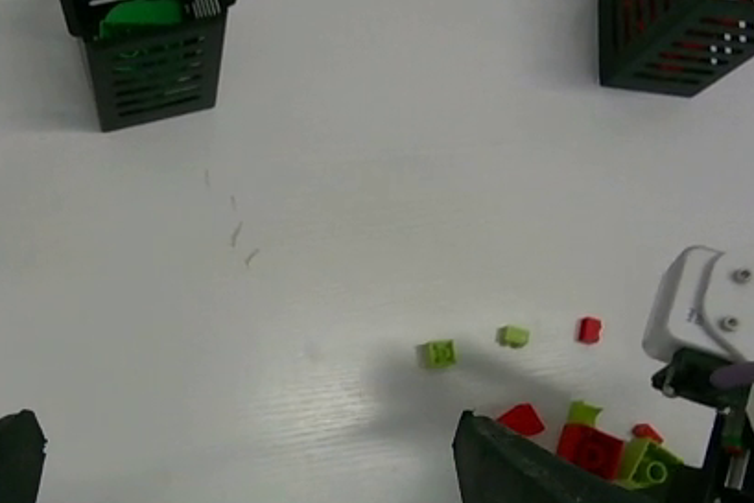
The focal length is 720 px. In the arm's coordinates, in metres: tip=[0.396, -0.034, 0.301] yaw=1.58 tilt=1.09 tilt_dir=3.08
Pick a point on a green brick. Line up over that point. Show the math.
Green brick: at (437, 352)
Going straight down, the gripper lands at: (200, 472)
Error right in the image ≈ 0.147 m
Error up in the image ≈ 0.073 m
Image right, in the arm's axes = (cos(yaw), sin(yaw)) = (cos(1.58), sin(1.58)) = (-0.009, 1.000)
Image up, in the arm's axes = (-sin(yaw), cos(yaw)) = (-1.000, -0.009)
Move = error right * image right + error up * image up = 0.147 * (-0.009, 1.000) + 0.073 * (-1.000, -0.009) = (-0.074, 0.146) m
Goal = tip + move = (0.396, -0.034) + (-0.074, 0.146) = (0.322, 0.112) m
Distance to move = sqrt((-0.074)^2 + 0.146^2) = 0.164 m
Lined up already (within 0.02 m)? 0.164 >= 0.02, so no
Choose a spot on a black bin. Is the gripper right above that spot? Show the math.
Black bin: at (673, 35)
Going straight down, the gripper lands at: (200, 472)
Error right in the image ≈ 0.287 m
Error up in the image ≈ 0.263 m
Image right, in the arm's axes = (cos(yaw), sin(yaw)) = (cos(1.58), sin(1.58)) = (-0.009, 1.000)
Image up, in the arm's axes = (-sin(yaw), cos(yaw)) = (-1.000, -0.009)
Move = error right * image right + error up * image up = 0.287 * (-0.009, 1.000) + 0.263 * (-1.000, -0.009) = (-0.266, 0.285) m
Goal = tip + move = (0.396, -0.034) + (-0.266, 0.285) = (0.130, 0.251) m
Distance to move = sqrt((-0.266)^2 + 0.285^2) = 0.390 m
Lined up (within 0.02 m)? 0.390 >= 0.02, so no
